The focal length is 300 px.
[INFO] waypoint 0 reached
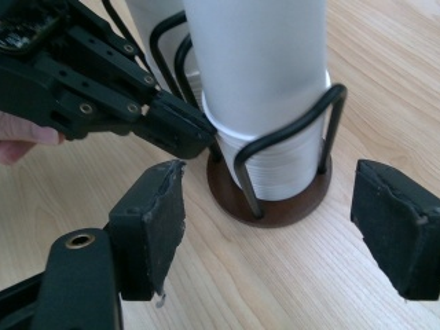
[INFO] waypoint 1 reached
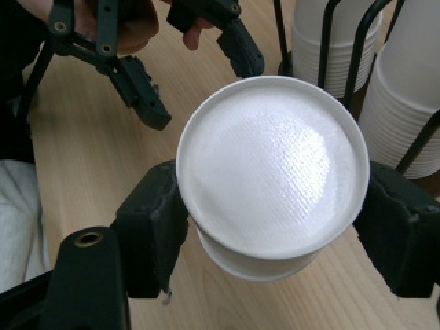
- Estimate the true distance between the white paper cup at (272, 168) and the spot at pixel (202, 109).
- About 2.8 centimetres, straight-line.
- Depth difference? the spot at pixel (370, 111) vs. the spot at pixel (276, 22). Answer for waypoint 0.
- Looks like 15.4 centimetres.
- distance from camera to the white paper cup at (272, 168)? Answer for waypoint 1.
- The camera is 8.7 centimetres from the white paper cup at (272, 168).
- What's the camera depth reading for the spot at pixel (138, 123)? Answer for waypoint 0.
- Roughly 16.2 centimetres from the viewpoint.
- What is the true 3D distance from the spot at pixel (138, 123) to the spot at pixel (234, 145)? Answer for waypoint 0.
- roughly 5.4 centimetres
